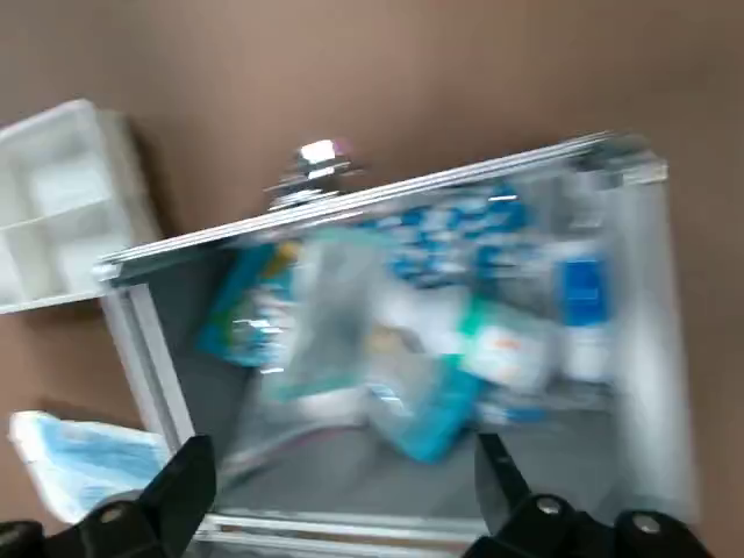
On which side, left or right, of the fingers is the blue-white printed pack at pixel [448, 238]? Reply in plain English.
With respect to the fingers, the blue-white printed pack at pixel [448, 238] is located on the right.
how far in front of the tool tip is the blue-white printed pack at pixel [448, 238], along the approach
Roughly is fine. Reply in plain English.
The fingertips would draw even with the blue-white printed pack at pixel [448, 238] after a forward move of 12 cm.
